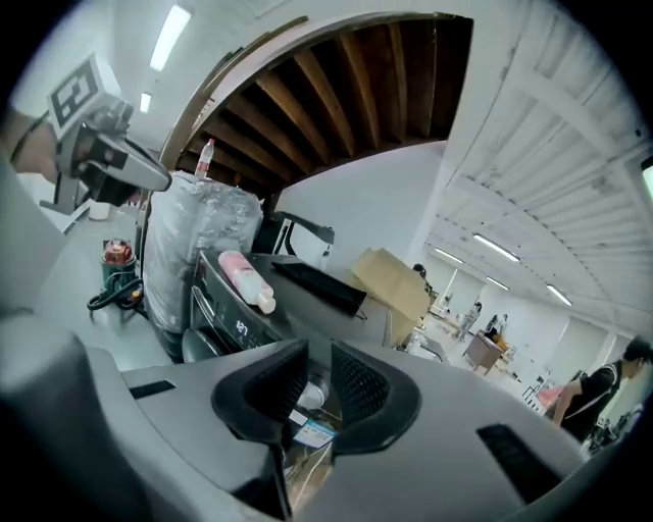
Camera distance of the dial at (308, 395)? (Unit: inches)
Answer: Approx. 8in
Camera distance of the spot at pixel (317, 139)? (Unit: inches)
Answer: Approx. 48in
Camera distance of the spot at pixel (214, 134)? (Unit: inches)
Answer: Approx. 34in
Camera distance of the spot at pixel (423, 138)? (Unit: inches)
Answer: Approx. 46in
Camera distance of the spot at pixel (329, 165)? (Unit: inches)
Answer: Approx. 62in
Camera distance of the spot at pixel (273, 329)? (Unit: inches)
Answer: Approx. 10in
